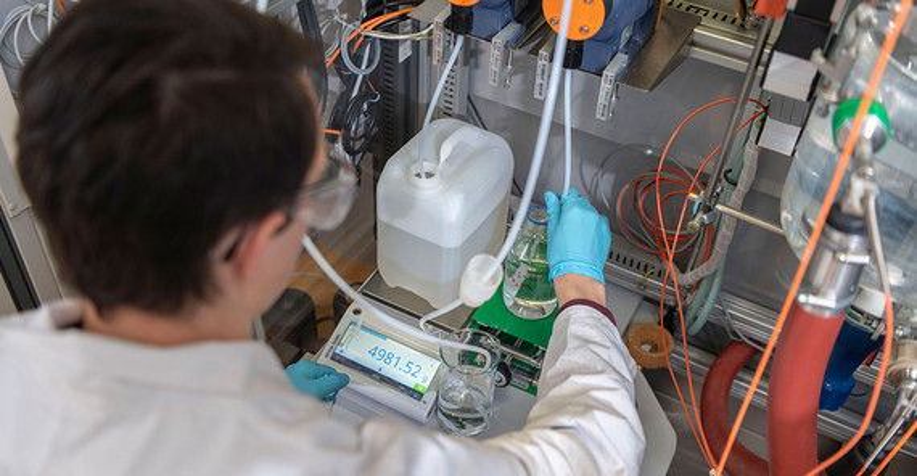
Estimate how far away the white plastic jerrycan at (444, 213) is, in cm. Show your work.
Edges: (440, 118), (440, 308)
Physical size ~ 40.1 cm
Apparent size = 308 - 118 = 190 px
Focal length ~ 730 px
Depth = focal length * physical size / apparent size = 730 * 40.1 / 190 = 154.1 cm
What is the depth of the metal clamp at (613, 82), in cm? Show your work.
Edges: (621, 52), (598, 119)
Physical size ~ 12.6 cm
Apparent size = sqrt((621 - 598)**2 + (119 - 52)**2) = 71 px
Depth = focal length * physical size / apparent size = 730 * 12.6 / 71 = 129.5 cm
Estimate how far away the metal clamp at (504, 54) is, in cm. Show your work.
Edges: (513, 21), (494, 86)
Physical size ~ 12.4 cm
Apparent size = sqrt((513 - 494)**2 + (86 - 21)**2) = 68 px
Depth = focal length * physical size / apparent size = 730 * 12.4 / 68 = 133.1 cm
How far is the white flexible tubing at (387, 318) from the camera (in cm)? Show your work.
Edges: (302, 239), (487, 357)
Physical size ~ 37.0 cm
Apparent size = sqrt((487 - 302)**2 + (357 - 239)**2) = 219 px
Depth = focal length * physical size / apparent size = 730 * 37.0 / 219 = 123.3 cm
